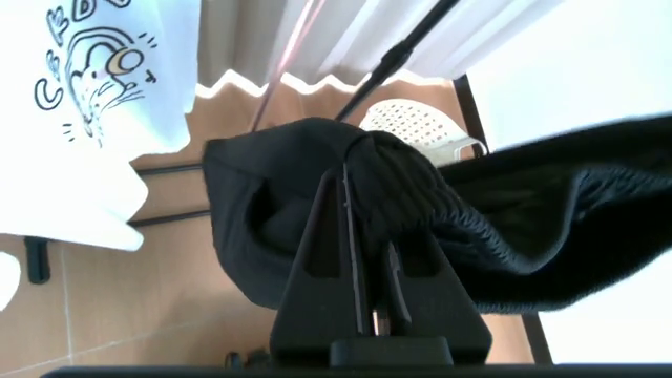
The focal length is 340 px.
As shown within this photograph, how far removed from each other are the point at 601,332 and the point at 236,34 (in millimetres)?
1637

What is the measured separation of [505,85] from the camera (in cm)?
146.3

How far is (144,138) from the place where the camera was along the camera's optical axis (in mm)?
696

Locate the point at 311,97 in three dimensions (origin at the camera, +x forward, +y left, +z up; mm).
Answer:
(1405, 85, 373)

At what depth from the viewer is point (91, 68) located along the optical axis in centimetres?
43.4

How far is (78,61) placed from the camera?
15.72 inches

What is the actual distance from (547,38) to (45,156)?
5.029 feet

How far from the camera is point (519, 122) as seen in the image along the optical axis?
1.434m

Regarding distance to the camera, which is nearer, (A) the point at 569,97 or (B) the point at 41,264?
(B) the point at 41,264

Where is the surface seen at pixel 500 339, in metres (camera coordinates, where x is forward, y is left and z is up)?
(1.463, -0.721, -0.649)

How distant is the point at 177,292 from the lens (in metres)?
1.072

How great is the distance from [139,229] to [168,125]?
1.703 feet

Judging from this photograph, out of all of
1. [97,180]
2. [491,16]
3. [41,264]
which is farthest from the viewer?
[491,16]

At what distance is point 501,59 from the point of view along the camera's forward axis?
4.799 feet

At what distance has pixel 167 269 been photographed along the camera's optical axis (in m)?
1.075

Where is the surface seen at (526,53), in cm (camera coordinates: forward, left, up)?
(136.0, -77.4, 54.0)

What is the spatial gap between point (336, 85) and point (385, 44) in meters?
0.296

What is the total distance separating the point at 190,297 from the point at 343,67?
3.213ft

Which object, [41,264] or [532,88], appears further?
[532,88]

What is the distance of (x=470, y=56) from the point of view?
1470mm

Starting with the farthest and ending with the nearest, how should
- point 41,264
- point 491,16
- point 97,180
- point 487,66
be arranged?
1. point 487,66
2. point 491,16
3. point 41,264
4. point 97,180

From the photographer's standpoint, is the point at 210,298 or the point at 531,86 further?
the point at 531,86

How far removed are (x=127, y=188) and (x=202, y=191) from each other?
0.481m
